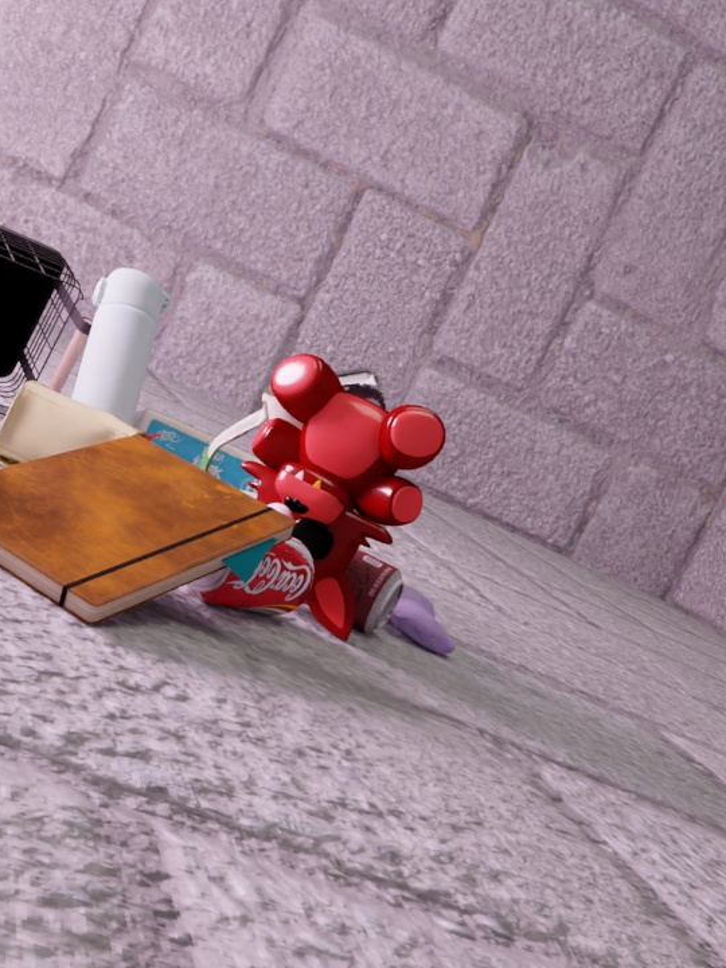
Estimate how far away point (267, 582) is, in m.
0.91
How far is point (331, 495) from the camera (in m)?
0.97
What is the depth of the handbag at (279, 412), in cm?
114.9
